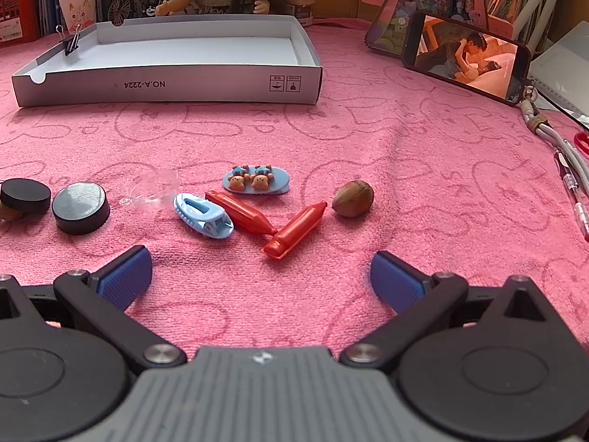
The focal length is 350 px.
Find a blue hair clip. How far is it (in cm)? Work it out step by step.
Pixel: (203, 217)
Endpoints: (195, 230), (210, 201)
Span in pixels = √((210 − 195)² + (230 − 201)²) = 33 px
Real span ≈ 1.7 cm
Distance = focal length × real span ÷ span in pixels = 350 × 1.7 ÷ 33 = 18.0 cm
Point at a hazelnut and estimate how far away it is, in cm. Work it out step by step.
Pixel: (353, 199)
Endpoints: (345, 217), (363, 180)
Span in pixels = √((363 − 345)² + (217 − 180)²) = 41 px
Real span ≈ 2.2 cm
Distance = focal length × real span ÷ span in pixels = 350 × 2.2 ÷ 41 = 18.8 cm
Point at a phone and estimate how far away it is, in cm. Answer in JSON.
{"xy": [466, 56], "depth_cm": 36.4}
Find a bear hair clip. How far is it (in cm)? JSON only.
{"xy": [255, 180], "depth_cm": 19.4}
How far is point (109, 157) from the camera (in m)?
0.226
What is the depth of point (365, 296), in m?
0.145
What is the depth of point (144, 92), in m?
0.287
